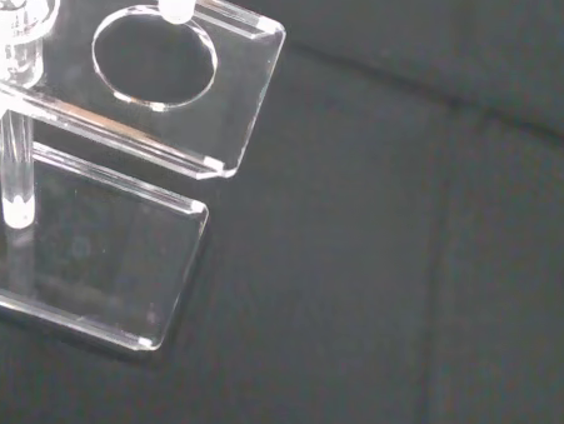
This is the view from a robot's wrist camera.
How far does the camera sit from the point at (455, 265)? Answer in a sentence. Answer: The point at (455, 265) has a depth from the camera of 50.0 centimeters.
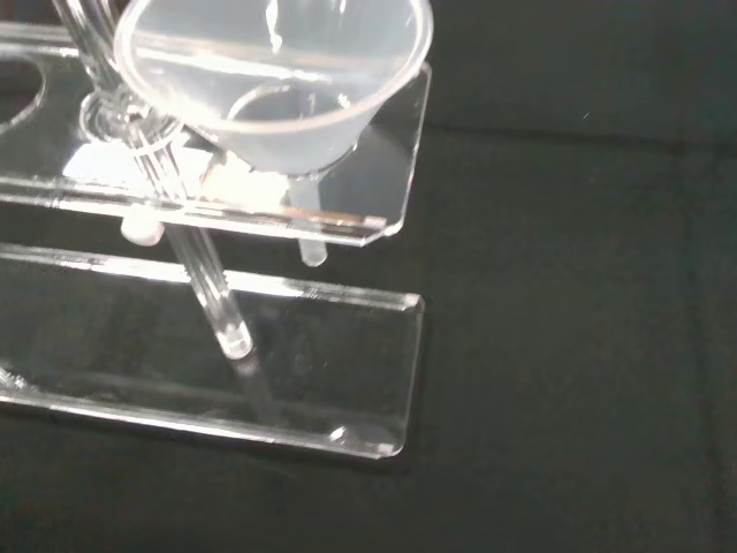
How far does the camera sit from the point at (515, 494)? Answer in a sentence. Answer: The point at (515, 494) has a depth from the camera of 34.7 centimeters.
